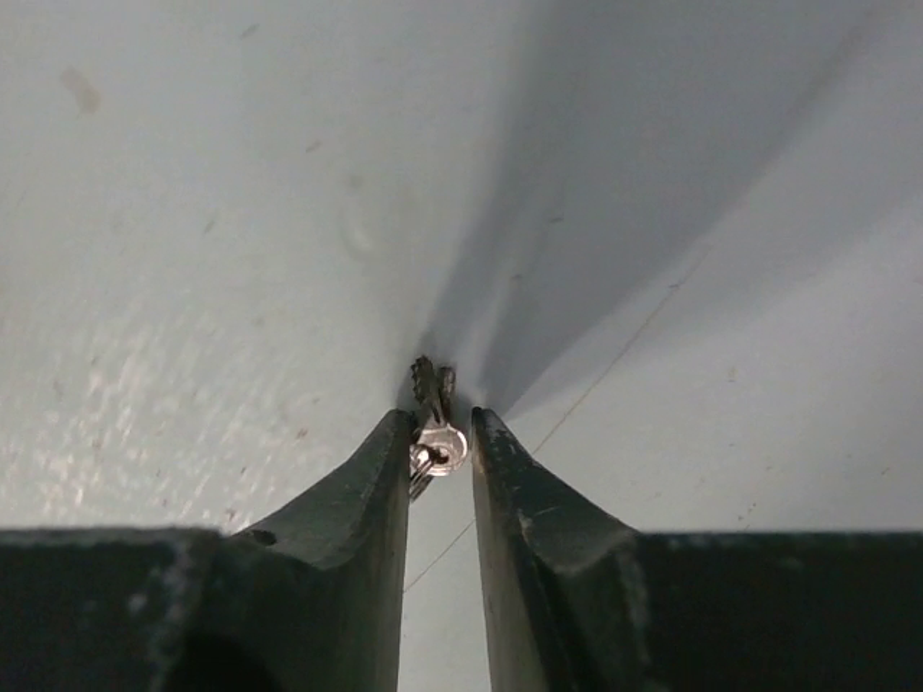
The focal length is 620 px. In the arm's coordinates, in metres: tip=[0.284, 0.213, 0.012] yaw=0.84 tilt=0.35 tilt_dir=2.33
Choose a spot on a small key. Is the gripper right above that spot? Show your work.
Small key: pixel (439, 444)
Going straight down, the gripper lands at: (441, 419)
Gap right in the image ~ 0.000 m
Gap up in the image ~ -0.006 m
Image right, in the arm's axes = (cos(yaw), sin(yaw)) = (cos(0.84), sin(0.84)) = (0.667, 0.745)
Image up, in the arm's axes = (-sin(yaw), cos(yaw)) = (-0.745, 0.667)
Move = gap right * image right + gap up * image up = 0.000 * (0.667, 0.745) + (-0.006) * (-0.745, 0.667) = (0.004, -0.004) m
Goal = tip + move = (0.284, 0.213) + (0.004, -0.004) = (0.288, 0.209) m
Distance to move = sqrt(0.004**2 + (-0.004)**2) = 0.006 m
Lined up (within 0.02 m)? 0.006 < 0.02, so yes
